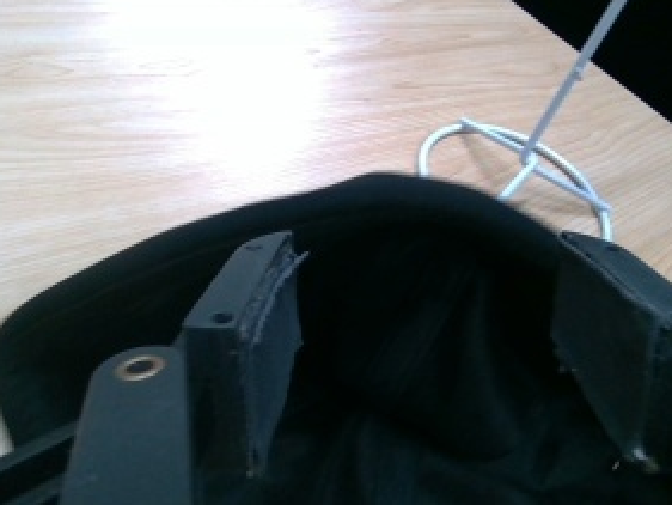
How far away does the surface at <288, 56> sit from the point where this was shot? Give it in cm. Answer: 37.0 centimetres
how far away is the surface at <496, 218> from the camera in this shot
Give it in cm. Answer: 14.3 centimetres
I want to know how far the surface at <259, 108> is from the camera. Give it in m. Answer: 0.321 metres
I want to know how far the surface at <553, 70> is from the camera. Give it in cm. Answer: 47.9 centimetres
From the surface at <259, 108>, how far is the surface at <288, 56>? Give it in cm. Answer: 7.2 centimetres
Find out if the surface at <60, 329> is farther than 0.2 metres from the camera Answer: No
